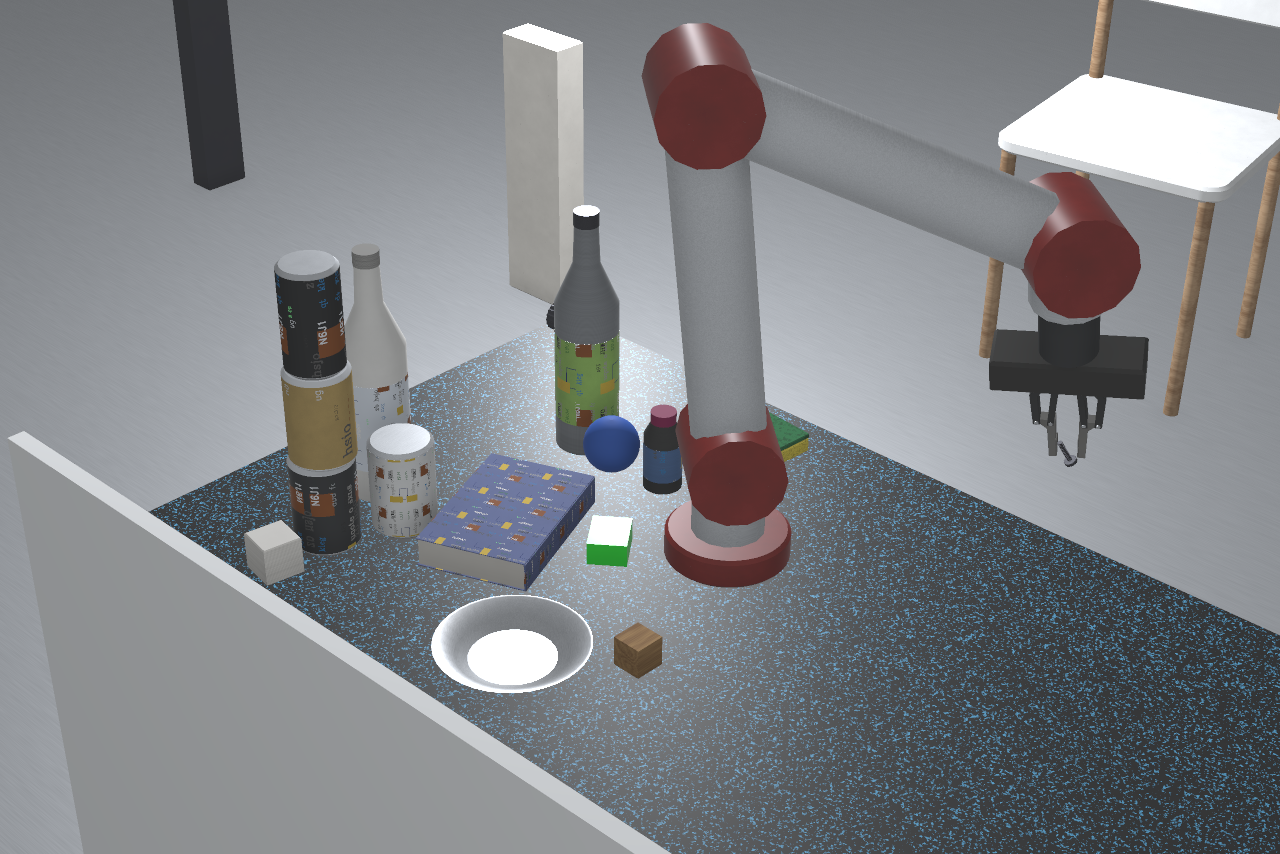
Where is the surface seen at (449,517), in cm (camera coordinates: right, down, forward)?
(-20.9, 9.9, 213.0)

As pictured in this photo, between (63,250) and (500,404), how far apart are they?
2.081m

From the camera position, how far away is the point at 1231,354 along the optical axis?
3.815 meters

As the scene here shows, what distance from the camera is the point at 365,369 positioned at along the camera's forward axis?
6.987 feet

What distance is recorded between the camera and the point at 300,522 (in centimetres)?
210.7

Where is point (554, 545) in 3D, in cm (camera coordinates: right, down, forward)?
(-9.4, 13.0, 212.6)

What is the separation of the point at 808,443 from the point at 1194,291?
1.406m

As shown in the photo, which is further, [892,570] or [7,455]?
[7,455]

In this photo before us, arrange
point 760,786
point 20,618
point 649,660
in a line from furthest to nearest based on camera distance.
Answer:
point 20,618, point 649,660, point 760,786

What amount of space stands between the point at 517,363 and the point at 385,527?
422 millimetres

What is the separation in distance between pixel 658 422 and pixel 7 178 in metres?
2.787

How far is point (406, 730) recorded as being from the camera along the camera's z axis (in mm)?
1683

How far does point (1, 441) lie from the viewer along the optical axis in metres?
3.490

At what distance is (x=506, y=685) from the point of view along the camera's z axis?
6.322 ft

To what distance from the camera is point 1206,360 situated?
379.3 cm

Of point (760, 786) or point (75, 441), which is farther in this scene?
point (75, 441)

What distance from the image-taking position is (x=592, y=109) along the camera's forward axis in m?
4.891
